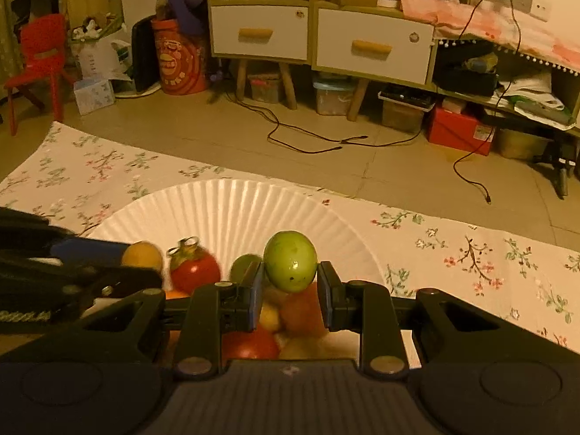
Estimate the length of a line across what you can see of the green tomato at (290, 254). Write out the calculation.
Physical size ≈ 2.8 cm
Edges: (290, 230), (290, 292)
Apparent size = 292 - 230 = 62 px
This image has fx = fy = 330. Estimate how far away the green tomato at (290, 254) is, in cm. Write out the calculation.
Distance = focal length * physical size / apparent size = 330 * 2.8 / 62 = 14.9 cm
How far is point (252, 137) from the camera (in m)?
1.046
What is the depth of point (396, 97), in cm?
99.8
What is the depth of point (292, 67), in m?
1.116
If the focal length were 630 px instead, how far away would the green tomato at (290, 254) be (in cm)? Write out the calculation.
Distance = focal length * physical size / apparent size = 630 * 2.8 / 62 = 28.5 cm
